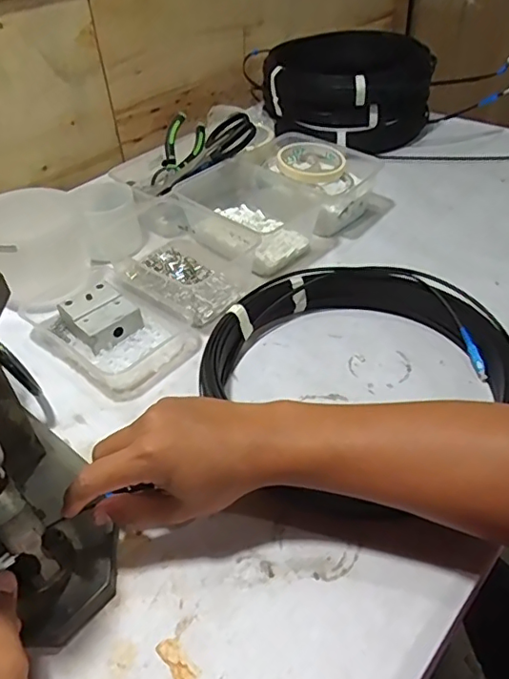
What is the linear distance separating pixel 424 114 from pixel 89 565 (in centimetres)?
87.1

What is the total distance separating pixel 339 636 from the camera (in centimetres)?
34.9

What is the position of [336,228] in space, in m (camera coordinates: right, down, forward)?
(0.109, -0.147, 0.714)

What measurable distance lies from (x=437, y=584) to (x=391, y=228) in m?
0.46

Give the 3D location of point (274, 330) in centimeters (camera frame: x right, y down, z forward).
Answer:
(2.2, -1.0, 58.9)

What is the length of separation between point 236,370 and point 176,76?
2.530 feet

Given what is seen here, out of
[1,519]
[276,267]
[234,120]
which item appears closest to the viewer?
[1,519]

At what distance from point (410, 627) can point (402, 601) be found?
0.054 feet

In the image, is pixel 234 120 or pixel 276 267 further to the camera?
pixel 234 120

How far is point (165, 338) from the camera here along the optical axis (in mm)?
582

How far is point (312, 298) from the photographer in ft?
2.02

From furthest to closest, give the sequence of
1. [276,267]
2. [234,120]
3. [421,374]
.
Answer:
[234,120] > [276,267] > [421,374]

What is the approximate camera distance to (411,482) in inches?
13.41

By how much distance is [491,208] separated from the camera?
0.71 meters

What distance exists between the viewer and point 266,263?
645mm

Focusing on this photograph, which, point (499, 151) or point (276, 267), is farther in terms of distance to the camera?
point (499, 151)

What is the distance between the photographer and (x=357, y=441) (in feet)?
1.15

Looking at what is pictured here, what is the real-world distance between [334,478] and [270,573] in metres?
0.09

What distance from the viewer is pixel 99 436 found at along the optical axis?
494mm

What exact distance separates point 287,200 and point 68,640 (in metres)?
0.55

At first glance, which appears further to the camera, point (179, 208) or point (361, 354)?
point (179, 208)

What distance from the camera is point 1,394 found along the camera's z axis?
40.2cm

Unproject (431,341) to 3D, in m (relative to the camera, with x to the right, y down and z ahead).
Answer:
(0.180, 0.002, 0.551)
